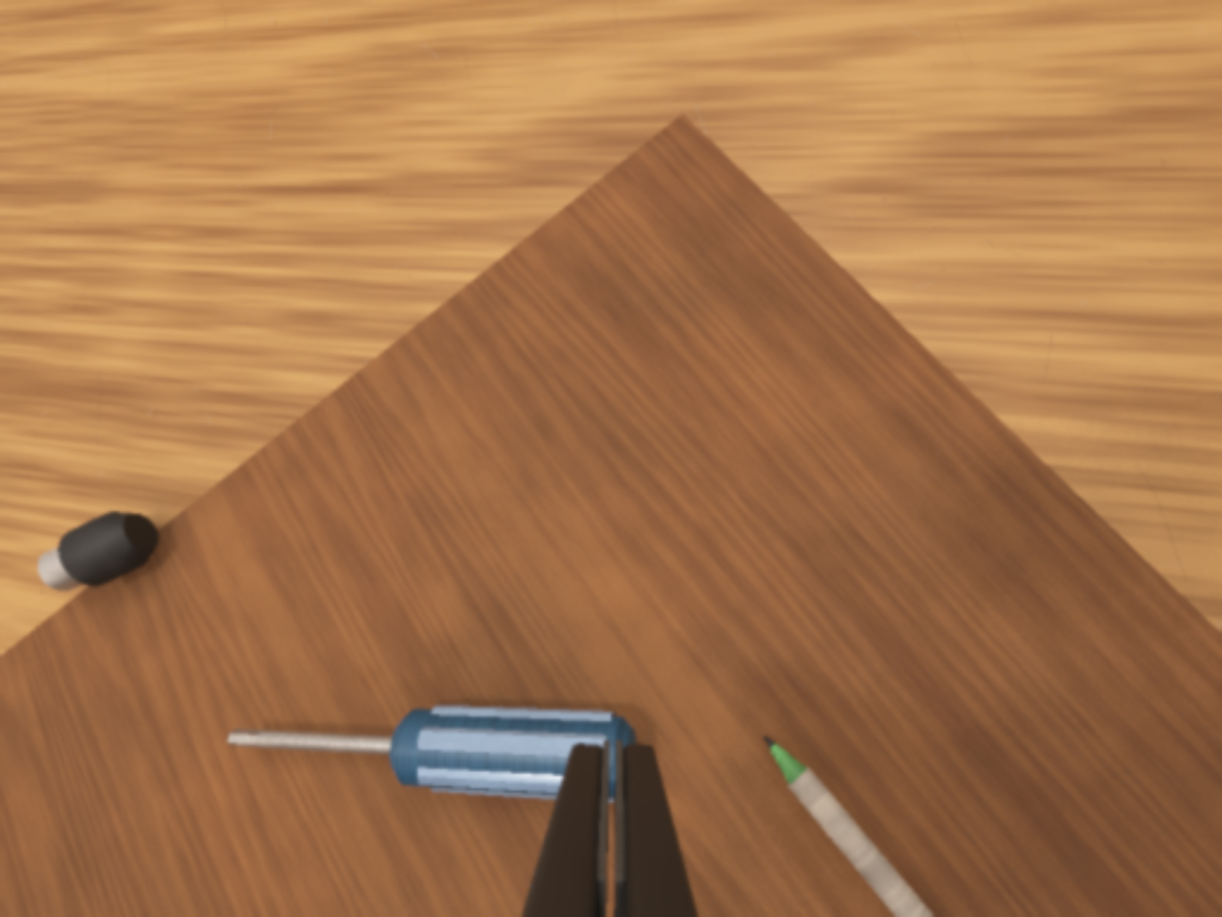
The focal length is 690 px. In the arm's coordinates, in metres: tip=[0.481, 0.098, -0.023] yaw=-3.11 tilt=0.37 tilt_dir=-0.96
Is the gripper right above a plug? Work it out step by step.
Plug: at (99, 550)
Where the gripper would land: (671, 715)
Offset right in the picture ≈ -0.183 m
Offset up in the picture ≈ 0.046 m
Picture right, in the arm's axes = (cos(yaw), sin(yaw)) = (cos(-3.11), sin(-3.11)) = (-1.000, -0.032)
Picture up, in the arm's axes = (-sin(yaw), cos(yaw)) = (0.032, -1.000)
Move = offset right * picture right + offset up * picture up = -0.183 * (-1.000, -0.032) + 0.046 * (0.032, -1.000) = (0.184, -0.040) m
Goal = tip + move = (0.481, 0.098) + (0.184, -0.040) = (0.665, 0.058) m
Length of the move = sqrt(0.184^2 + (-0.040)^2) = 0.188 m
Lined up (within 0.02 m)? 0.188 >= 0.02, so no
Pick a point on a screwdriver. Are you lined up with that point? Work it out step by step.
Screwdriver: at (471, 746)
Where the gripper would land: (671, 715)
Offset right in the picture ≈ -0.049 m
Offset up in the picture ≈ -0.006 m
Picture right, in the arm's axes = (cos(yaw), sin(yaw)) = (cos(-3.11), sin(-3.11)) = (-1.000, -0.032)
Picture up, in the arm's axes = (-sin(yaw), cos(yaw)) = (0.032, -1.000)
Move = offset right * picture right + offset up * picture up = -0.049 * (-1.000, -0.032) + (-0.006) * (0.032, -1.000) = (0.049, 0.008) m
Goal = tip + move = (0.481, 0.098) + (0.049, 0.008) = (0.530, 0.106) m
Length of the move = sqrt(0.049^2 + 0.008^2) = 0.050 m
Lined up (within 0.02 m)? 0.050 >= 0.02, so no
